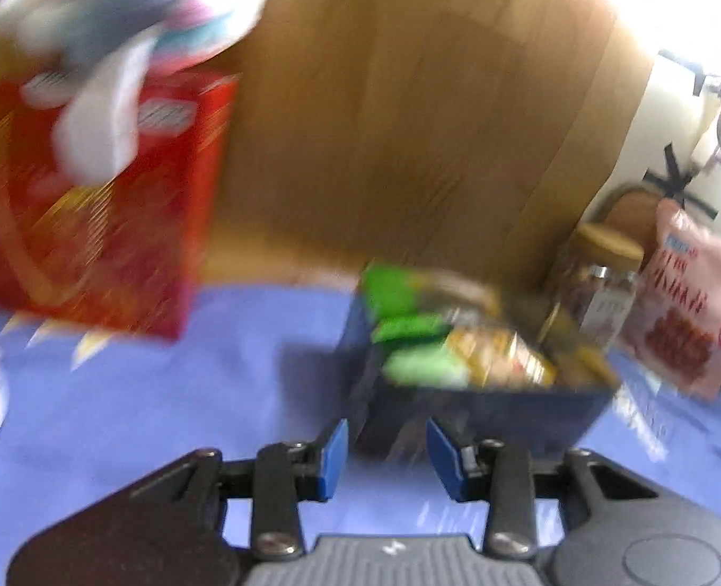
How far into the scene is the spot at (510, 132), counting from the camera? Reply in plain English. That's 13.4 in.
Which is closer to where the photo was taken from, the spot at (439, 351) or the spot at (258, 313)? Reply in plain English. The spot at (439, 351) sits closer.
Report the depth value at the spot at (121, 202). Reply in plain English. Maybe 8.3 in.
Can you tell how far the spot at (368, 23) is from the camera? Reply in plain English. It's about 10.7 in away.
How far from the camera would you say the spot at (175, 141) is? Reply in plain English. It's roughly 7.9 in from the lens.
